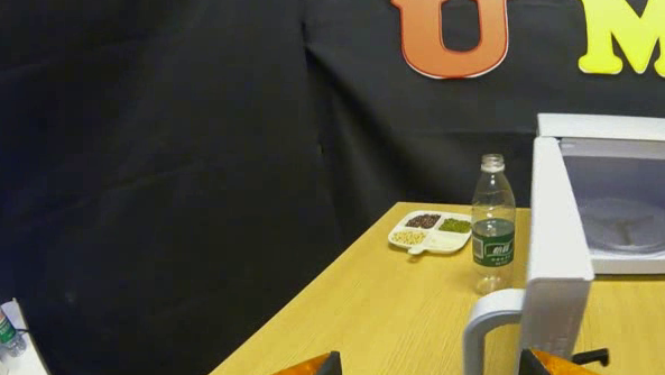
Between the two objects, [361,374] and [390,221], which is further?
[390,221]

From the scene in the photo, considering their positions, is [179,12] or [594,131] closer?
[594,131]

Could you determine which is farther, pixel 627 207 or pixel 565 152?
pixel 627 207

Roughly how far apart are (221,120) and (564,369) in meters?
0.789

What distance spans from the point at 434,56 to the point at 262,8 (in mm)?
443

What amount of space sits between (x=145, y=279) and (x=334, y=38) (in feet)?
2.549

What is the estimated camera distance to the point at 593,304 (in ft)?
1.140

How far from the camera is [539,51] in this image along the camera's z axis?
668 millimetres

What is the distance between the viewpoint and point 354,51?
841 mm

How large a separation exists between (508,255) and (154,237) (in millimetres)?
695

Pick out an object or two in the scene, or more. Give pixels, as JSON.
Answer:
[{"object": "clear water bottle", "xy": [493, 227]}]

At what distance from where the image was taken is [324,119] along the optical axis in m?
0.909

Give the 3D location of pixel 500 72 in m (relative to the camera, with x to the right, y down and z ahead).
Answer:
(0.370, -0.311, 0.722)

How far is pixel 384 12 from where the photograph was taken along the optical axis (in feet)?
2.618

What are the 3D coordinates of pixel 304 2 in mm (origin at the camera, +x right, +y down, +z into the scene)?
(-109, -543, 833)

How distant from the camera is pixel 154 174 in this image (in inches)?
27.64

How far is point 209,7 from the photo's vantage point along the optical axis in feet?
2.257

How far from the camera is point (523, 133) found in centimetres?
72.9
